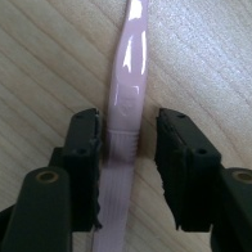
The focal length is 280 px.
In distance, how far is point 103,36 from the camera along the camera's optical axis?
0.101 meters

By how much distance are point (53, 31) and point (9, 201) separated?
0.073 m

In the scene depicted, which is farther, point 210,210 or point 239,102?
point 239,102

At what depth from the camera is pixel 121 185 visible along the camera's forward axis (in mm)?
98

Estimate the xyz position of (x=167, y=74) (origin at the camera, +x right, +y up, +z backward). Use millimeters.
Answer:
(16, 20, -107)

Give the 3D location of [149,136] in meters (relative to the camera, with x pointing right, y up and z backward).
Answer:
(0.009, -0.004, -0.109)

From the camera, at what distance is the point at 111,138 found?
0.303 feet

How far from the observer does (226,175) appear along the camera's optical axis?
7.2 centimetres

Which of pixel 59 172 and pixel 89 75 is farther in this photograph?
pixel 89 75

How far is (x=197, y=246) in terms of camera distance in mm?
132

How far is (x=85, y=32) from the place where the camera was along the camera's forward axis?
3.93 inches

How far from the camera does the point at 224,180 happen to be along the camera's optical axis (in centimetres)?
7.0

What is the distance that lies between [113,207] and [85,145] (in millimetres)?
39

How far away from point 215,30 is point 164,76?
0.98 inches

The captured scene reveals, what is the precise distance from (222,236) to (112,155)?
0.040 metres

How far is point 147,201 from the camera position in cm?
12.3

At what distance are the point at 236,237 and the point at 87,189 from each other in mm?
35

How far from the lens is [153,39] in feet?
0.338

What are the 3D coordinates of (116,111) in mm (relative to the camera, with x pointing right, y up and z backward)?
(-4, 5, -100)

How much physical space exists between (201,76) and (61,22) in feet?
0.184
